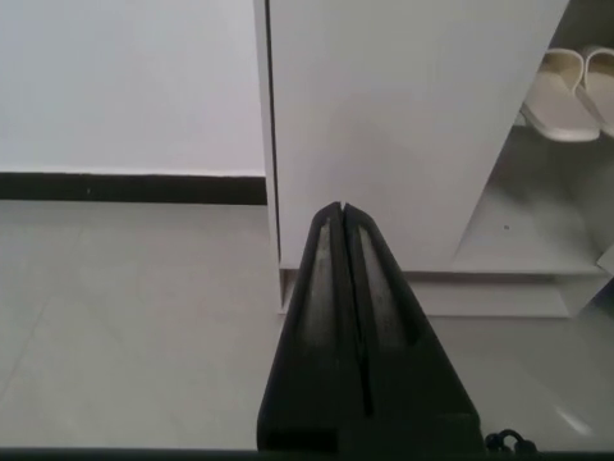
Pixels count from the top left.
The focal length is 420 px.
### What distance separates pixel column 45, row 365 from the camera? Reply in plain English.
Roughly 23.4 in.

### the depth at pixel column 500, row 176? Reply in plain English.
The depth is 26.3 in.

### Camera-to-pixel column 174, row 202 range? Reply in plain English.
30.7 in or so.

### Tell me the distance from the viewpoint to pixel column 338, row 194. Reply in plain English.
Close to 17.7 in.

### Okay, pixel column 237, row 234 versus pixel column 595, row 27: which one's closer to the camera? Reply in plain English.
Pixel column 595, row 27 is in front.

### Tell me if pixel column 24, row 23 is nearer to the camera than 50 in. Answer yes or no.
Yes

